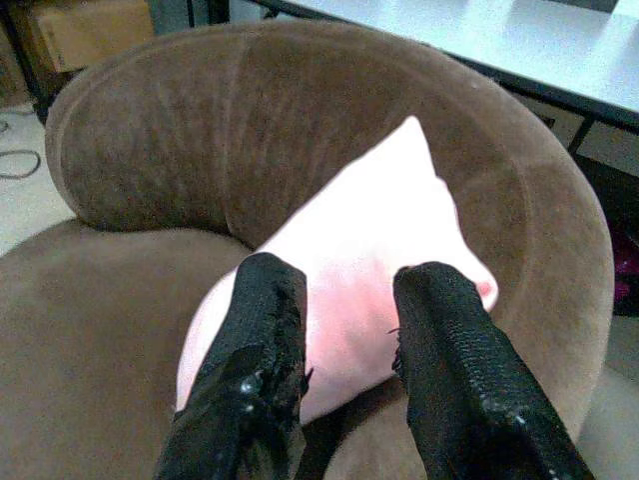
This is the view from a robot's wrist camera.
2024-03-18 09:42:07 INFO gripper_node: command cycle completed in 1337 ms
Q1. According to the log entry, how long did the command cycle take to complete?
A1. The command cycle took 1337 ms to complete.

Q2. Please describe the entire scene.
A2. A curved brown chair with a soft, velvety appearance fills most of the view, and a pale pillow leans against its backrest. Two black gripper fingers extend upward from the bottom edge in front of the pillow. Behind the chair are a light-topped table, a brown box and a dark cable on a pale floor.

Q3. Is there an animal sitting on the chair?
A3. No, there is not.

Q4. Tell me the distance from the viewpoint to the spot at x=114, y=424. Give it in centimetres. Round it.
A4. 47

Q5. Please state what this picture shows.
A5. The picture shows a pale pink and white pillow resting on a rounded brown upholstered chair, with two dark gripper fingers in the foreground.

